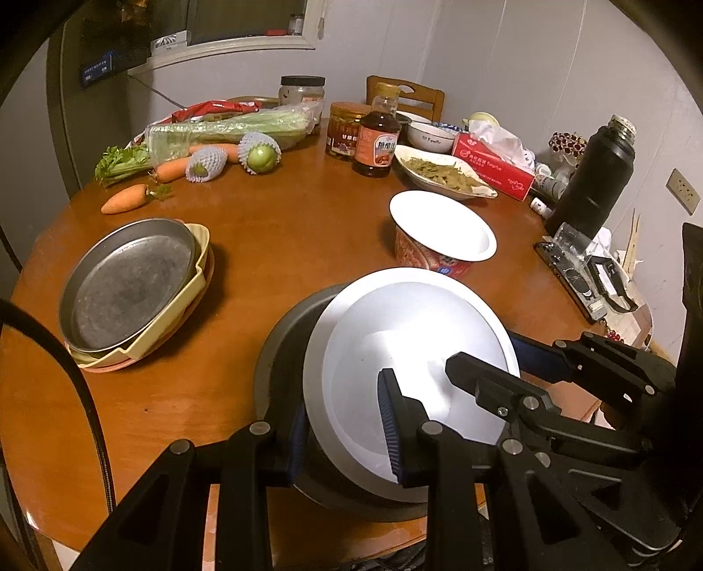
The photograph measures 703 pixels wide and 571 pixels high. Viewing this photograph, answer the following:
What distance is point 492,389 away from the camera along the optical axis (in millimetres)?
102

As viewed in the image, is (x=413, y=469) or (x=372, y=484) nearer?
(x=413, y=469)

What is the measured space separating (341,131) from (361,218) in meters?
0.198

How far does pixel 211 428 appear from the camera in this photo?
0.478 ft

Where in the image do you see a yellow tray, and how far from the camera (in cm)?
(198, 264), 15.8 cm

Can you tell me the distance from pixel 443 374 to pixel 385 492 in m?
0.083

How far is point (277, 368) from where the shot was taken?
0.137m

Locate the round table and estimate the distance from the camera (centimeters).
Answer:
[286, 220], 28.5 centimeters

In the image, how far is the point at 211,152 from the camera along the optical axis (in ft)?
0.981

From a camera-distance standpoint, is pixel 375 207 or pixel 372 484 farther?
pixel 375 207

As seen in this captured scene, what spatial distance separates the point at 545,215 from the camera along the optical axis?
429 millimetres

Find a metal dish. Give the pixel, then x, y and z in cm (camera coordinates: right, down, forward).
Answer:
(128, 286), at (-18.4, -1.8, 16.8)

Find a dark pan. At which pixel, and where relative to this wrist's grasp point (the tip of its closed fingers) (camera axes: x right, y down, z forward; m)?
(281,352), offset (-0.036, -0.010, 0.011)

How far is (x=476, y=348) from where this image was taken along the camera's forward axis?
0.135 metres

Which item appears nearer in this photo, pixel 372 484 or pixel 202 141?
pixel 372 484

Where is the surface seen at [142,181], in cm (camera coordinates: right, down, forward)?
(-35.1, -21.5, 32.1)

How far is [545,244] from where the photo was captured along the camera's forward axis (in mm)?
344

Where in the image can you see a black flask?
[593, 176]

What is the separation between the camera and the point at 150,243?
7.73 inches

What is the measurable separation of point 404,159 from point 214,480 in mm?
485

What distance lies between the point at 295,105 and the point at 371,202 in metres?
0.242

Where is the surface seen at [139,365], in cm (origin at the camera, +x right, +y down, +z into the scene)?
(-16.0, 4.4, 15.7)
